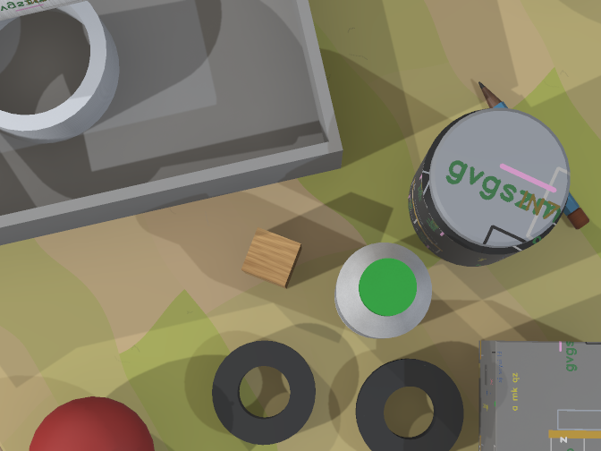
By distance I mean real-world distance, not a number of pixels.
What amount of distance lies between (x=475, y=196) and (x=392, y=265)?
5.7 centimetres

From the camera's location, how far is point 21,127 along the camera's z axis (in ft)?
2.435

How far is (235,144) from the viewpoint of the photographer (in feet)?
2.585

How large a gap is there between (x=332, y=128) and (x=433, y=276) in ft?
0.419

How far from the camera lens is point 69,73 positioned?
79.4 centimetres

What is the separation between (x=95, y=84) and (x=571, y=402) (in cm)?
33.3

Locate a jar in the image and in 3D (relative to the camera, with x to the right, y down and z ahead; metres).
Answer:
[489,187], at (0.099, -0.020, 0.652)

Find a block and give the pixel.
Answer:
(272, 258)

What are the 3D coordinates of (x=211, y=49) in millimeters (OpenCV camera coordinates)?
(-56, -112, 794)

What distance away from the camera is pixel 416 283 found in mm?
647

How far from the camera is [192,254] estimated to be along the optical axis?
0.785 m

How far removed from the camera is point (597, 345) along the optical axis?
70.0cm

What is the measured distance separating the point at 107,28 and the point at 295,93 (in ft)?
0.415

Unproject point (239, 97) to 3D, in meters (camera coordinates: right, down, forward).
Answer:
(-0.039, -0.081, 0.791)

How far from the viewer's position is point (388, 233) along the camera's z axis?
0.784 meters

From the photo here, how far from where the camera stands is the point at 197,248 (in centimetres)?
78.5
